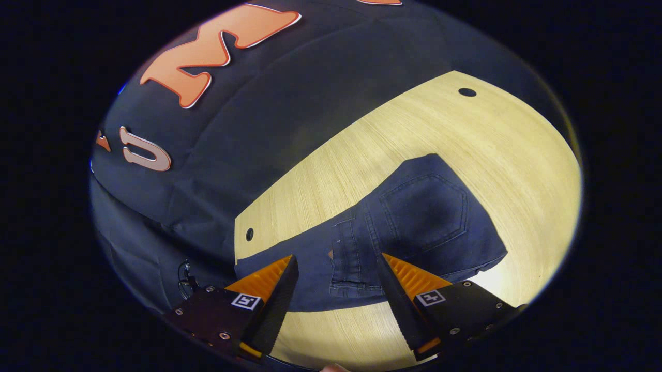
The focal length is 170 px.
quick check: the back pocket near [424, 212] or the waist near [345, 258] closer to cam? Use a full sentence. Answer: Between the back pocket near [424, 212] and the waist near [345, 258], the one closer to the camera is the back pocket.
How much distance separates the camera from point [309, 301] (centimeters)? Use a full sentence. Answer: The z-distance from the camera to point [309, 301] is 24.7 cm.
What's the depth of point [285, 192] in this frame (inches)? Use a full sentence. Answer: Relative to the camera, point [285, 192] sits at a depth of 19.3 in.
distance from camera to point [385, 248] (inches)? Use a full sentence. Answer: Point [385, 248] lies at roughly 8.5 in from the camera.
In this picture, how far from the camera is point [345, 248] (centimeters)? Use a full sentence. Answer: From the lens, point [345, 248] is about 26.1 cm away.
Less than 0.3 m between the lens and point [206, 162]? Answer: no
